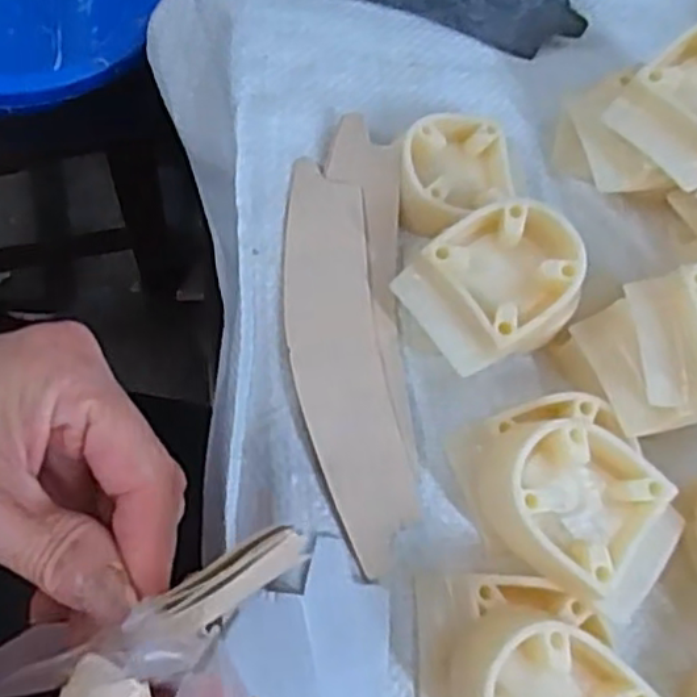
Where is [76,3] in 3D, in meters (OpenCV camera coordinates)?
(-0.214, -0.273, 0.609)

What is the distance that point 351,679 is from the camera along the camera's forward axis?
0.290m

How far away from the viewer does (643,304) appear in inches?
12.32

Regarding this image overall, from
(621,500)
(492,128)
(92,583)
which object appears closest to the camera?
(92,583)

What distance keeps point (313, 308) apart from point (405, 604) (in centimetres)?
10.9

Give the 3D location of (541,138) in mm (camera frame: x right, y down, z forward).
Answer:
(82, -93, 374)

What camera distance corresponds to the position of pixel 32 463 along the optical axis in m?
0.209

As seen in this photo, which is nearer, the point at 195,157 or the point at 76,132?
the point at 195,157

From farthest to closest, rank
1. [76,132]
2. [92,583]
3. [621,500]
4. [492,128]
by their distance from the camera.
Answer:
[76,132], [492,128], [621,500], [92,583]

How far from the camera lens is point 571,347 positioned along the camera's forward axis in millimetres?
340

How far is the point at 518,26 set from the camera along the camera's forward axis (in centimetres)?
37.7

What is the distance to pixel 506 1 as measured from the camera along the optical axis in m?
0.372

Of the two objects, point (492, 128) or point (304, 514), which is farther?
point (492, 128)

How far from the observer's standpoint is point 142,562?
0.685 feet

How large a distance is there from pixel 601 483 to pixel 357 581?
89 mm

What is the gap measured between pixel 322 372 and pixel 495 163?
0.385 feet

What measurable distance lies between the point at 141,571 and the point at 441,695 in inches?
5.35

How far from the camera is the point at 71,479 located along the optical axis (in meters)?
0.234

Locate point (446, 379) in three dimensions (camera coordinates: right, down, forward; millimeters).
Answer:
(36, 11, 332)

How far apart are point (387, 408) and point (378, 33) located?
169mm

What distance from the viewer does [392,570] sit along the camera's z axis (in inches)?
12.12

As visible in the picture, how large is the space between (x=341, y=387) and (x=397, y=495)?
4.3 centimetres

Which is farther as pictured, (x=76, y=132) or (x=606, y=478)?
(x=76, y=132)
